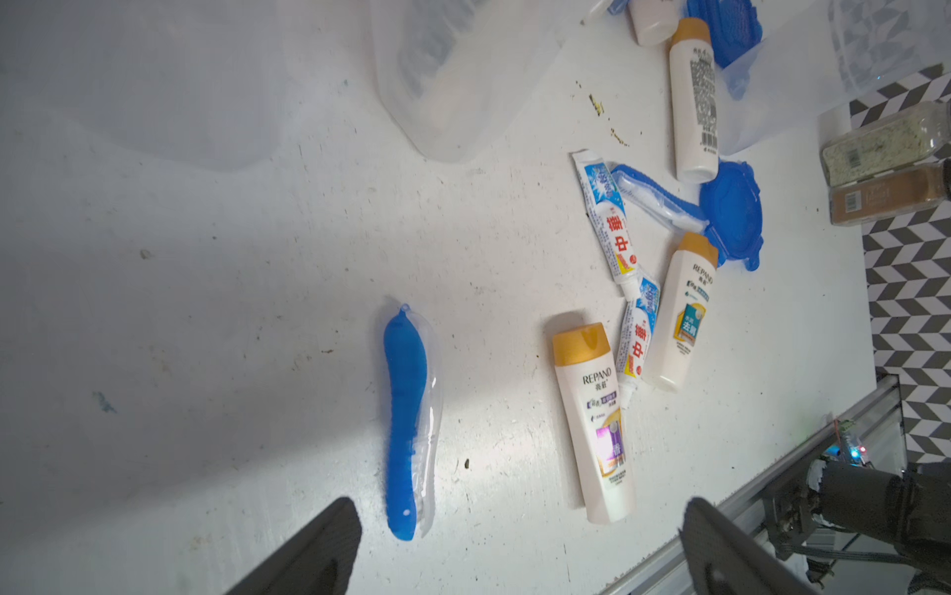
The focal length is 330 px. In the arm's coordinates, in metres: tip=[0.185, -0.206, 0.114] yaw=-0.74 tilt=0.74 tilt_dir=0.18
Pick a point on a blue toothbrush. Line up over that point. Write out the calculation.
Blue toothbrush: at (406, 422)
Where the gripper would land: (422, 437)
Error right in the image: about -0.010 m
Error up in the image: about 0.009 m
Image right, in the arm's axes = (cos(yaw), sin(yaw)) = (cos(-0.74), sin(-0.74)) = (0.738, -0.674)
Image up, in the arm's axes = (-sin(yaw), cos(yaw)) = (0.674, 0.738)
Move = error right * image right + error up * image up = -0.010 * (0.738, -0.674) + 0.009 * (0.674, 0.738) = (-0.001, 0.013) m
Target = tip + move = (0.185, -0.206) + (-0.001, 0.013) = (0.184, -0.193) m
Length of the move = sqrt((-0.001)^2 + 0.013^2) = 0.013 m
Already lined up (within 0.02 m)? 0.013 < 0.02, so yes
